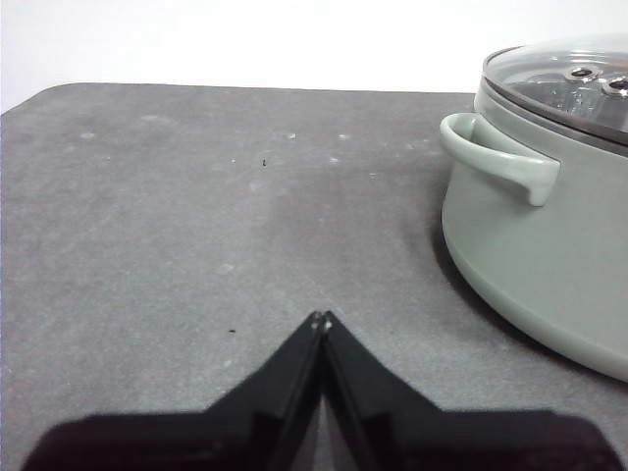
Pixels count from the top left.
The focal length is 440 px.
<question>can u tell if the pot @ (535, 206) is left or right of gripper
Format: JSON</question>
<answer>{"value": "right"}</answer>
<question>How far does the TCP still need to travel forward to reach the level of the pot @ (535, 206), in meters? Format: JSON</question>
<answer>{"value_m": 0.103}</answer>
